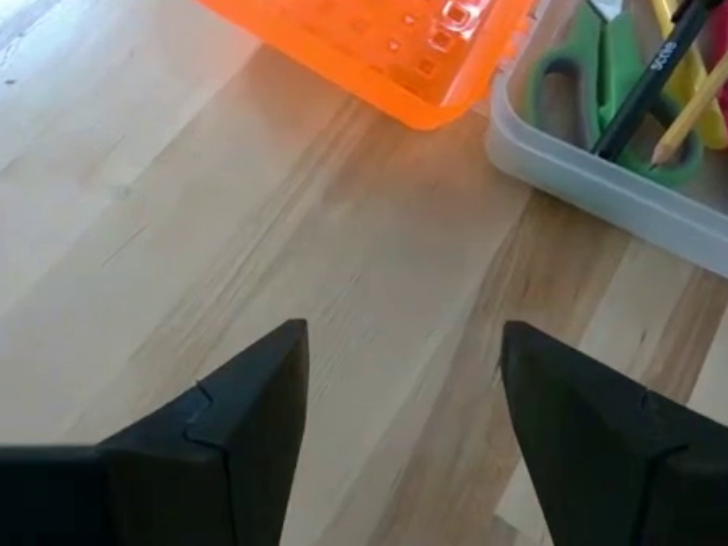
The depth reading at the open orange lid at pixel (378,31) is 9.2 inches.
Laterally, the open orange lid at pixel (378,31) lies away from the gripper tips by 0.2 inches to the left.
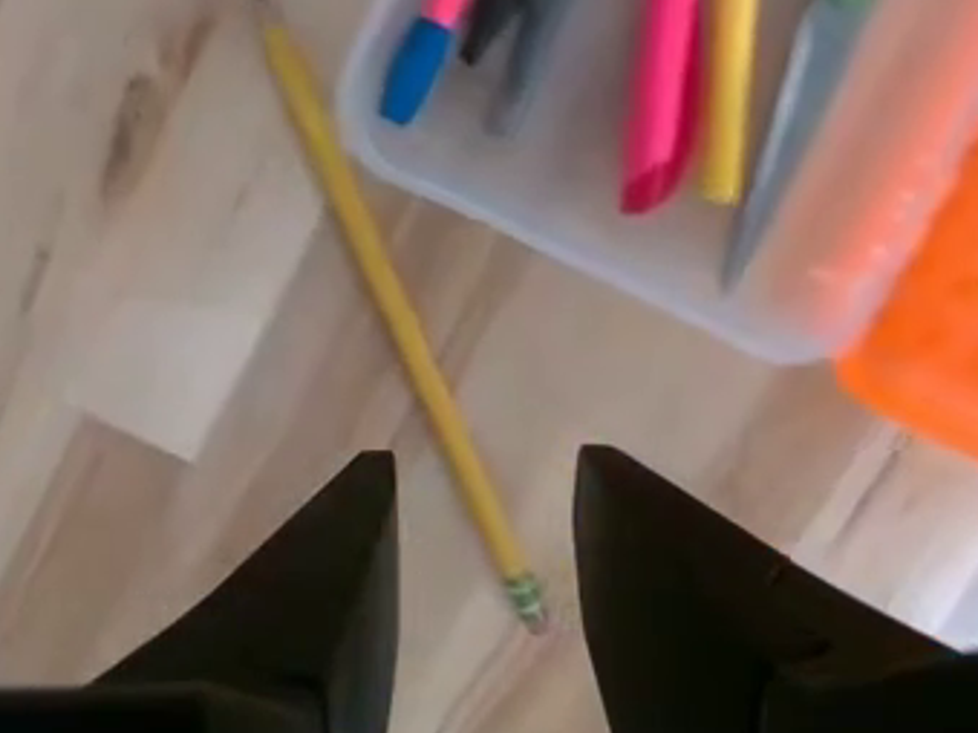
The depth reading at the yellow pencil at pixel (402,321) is 9.7 inches.
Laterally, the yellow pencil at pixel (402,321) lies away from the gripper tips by 0.4 inches to the left.
